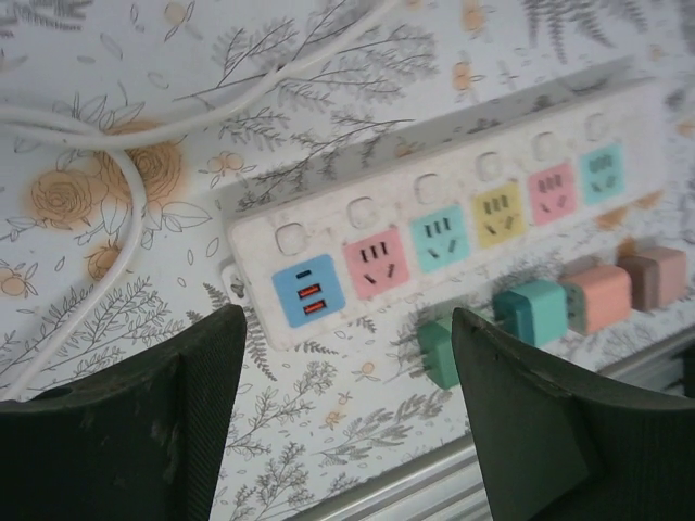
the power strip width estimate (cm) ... 7.7
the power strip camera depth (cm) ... 25.6
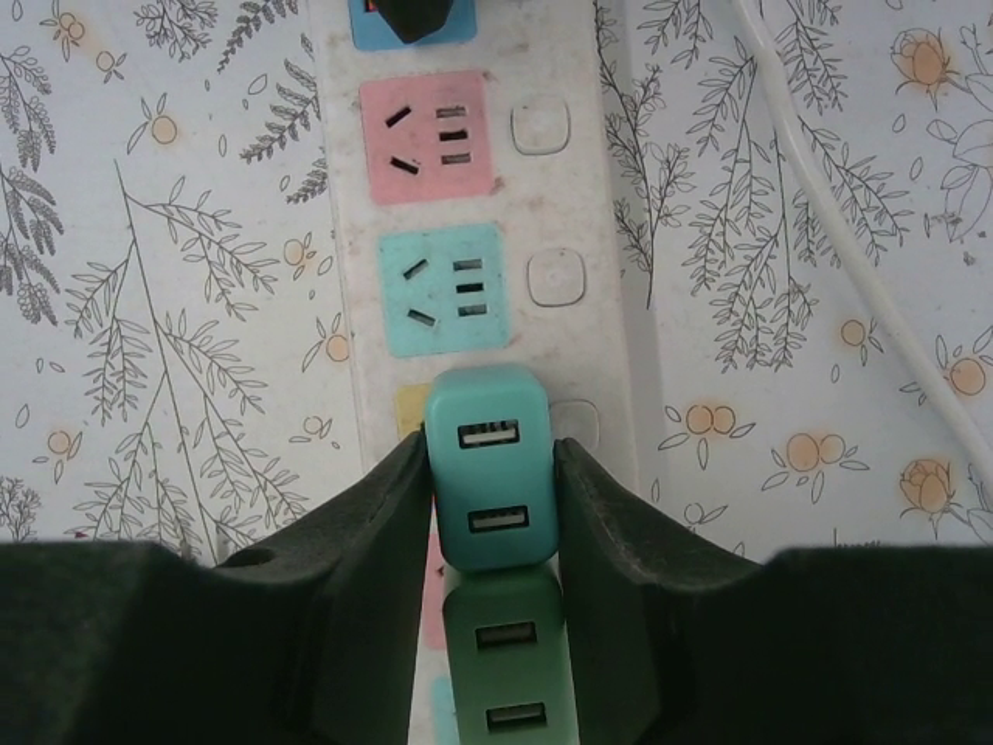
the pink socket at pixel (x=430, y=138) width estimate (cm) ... 3.3
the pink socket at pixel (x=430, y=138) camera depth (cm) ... 16.6
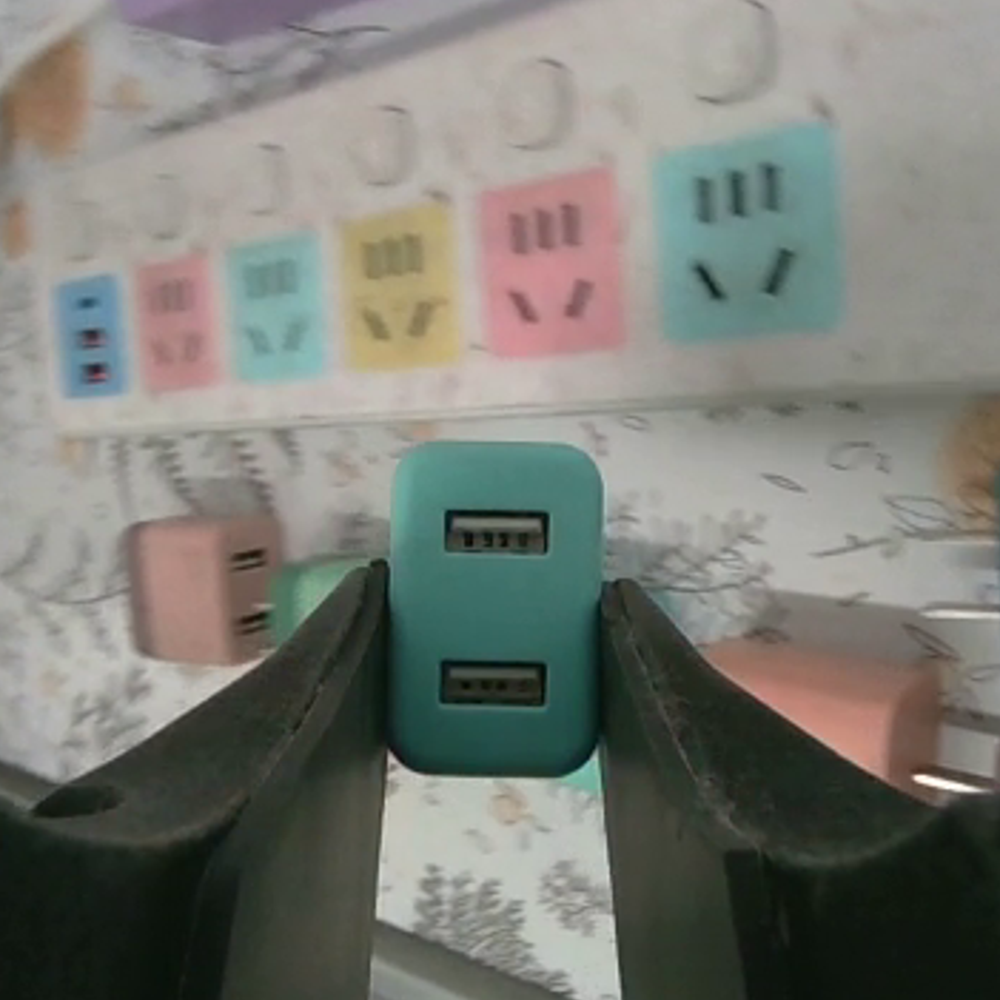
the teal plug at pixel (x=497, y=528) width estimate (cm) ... 2.5
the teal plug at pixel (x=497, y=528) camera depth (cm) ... 13.4
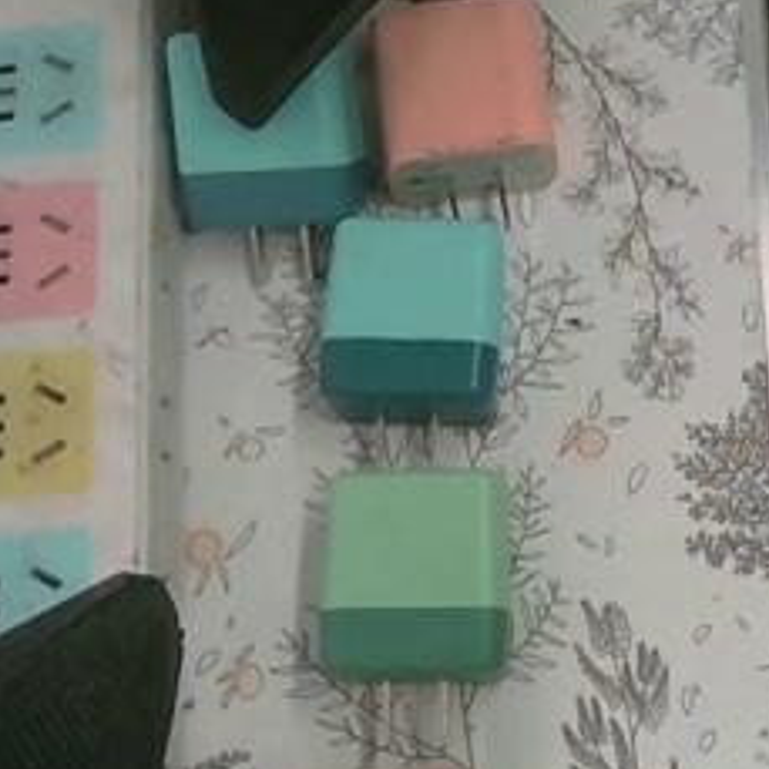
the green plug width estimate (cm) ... 4.3
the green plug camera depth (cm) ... 28.7
